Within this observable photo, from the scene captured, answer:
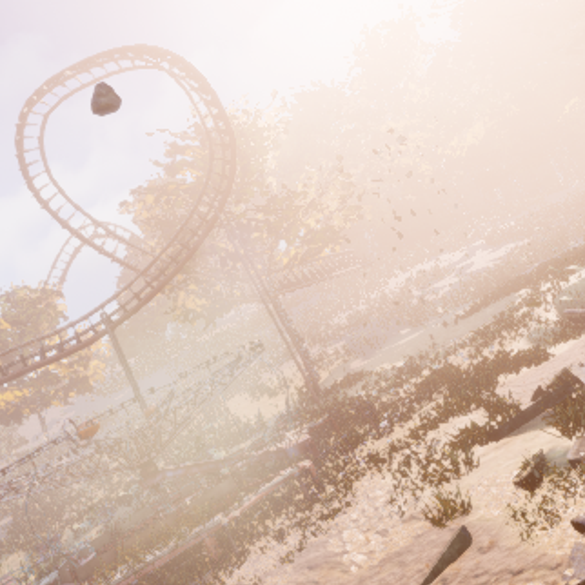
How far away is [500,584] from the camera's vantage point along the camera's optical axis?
7.38 meters

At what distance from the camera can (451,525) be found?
9.70 metres

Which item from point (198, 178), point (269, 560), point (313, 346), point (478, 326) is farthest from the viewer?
point (313, 346)

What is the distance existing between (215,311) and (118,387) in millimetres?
36583

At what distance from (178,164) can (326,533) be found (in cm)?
3144

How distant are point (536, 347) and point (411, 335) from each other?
23.5m

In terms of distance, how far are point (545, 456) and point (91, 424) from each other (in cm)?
1004

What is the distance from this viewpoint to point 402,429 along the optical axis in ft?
54.2

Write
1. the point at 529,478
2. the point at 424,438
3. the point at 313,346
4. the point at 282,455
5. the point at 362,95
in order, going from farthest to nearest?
the point at 362,95 > the point at 313,346 > the point at 282,455 > the point at 424,438 > the point at 529,478

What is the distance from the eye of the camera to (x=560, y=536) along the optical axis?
7578 millimetres

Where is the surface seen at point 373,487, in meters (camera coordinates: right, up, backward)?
(1.54, -3.71, -12.50)

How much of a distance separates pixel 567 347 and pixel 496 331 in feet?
14.0

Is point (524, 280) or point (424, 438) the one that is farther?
point (524, 280)

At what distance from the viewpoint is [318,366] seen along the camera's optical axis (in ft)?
146

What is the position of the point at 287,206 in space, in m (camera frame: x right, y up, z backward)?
(-0.37, 5.81, -37.40)

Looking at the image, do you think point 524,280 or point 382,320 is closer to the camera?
point 524,280

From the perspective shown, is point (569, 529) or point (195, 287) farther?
point (195, 287)

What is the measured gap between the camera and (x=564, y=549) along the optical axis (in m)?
7.25

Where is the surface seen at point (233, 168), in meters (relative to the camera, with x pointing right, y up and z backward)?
(-3.18, 6.73, -30.06)

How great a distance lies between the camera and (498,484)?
1013cm

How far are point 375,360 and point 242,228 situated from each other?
37.7 feet

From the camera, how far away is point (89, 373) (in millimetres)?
49938

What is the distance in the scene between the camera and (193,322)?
41843 mm
